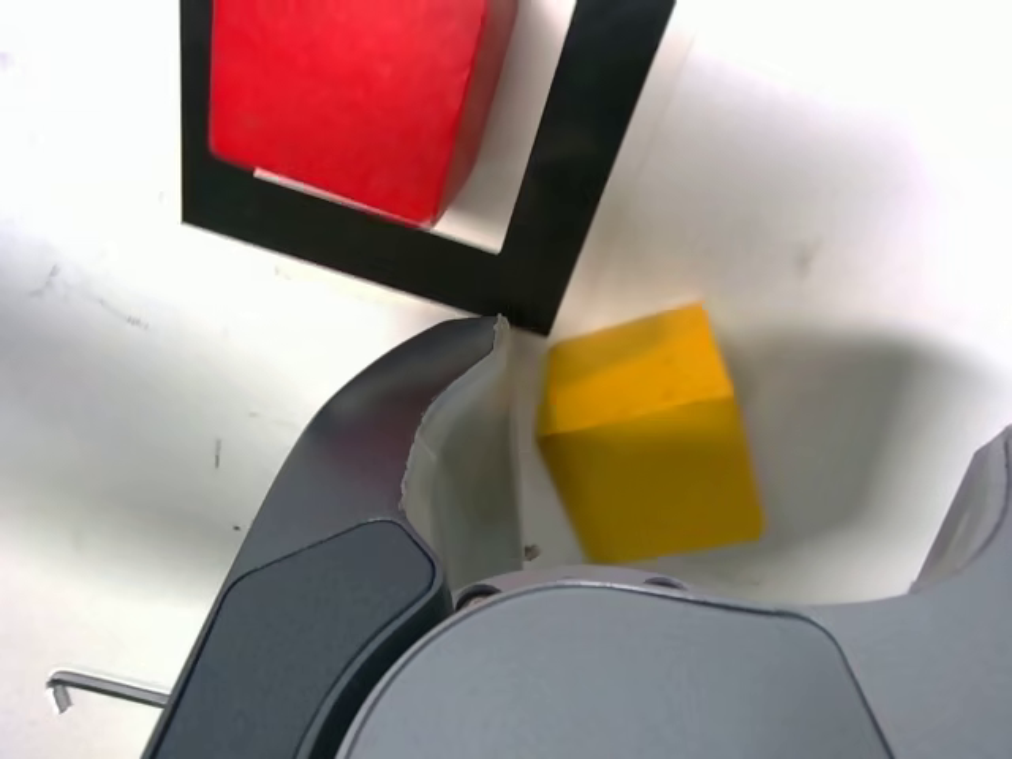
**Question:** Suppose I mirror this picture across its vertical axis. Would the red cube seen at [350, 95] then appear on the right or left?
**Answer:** right

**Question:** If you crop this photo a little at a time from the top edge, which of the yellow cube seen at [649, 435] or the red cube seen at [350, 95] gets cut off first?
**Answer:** the red cube

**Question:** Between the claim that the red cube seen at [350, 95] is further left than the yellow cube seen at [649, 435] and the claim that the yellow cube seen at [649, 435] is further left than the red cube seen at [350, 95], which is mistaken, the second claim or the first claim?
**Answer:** the second claim

